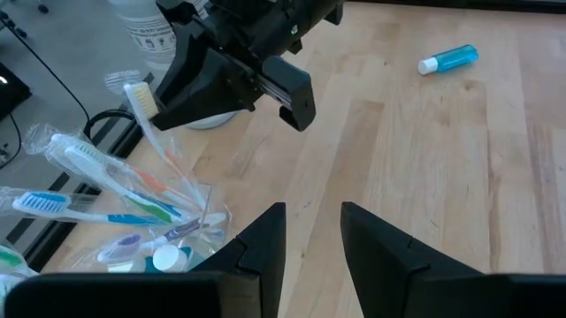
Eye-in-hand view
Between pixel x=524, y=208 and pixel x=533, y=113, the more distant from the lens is pixel x=533, y=113.
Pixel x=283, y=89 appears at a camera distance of 0.184 meters.
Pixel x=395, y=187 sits 0.352 meters from the camera.
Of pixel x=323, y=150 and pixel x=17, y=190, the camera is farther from pixel x=323, y=150.
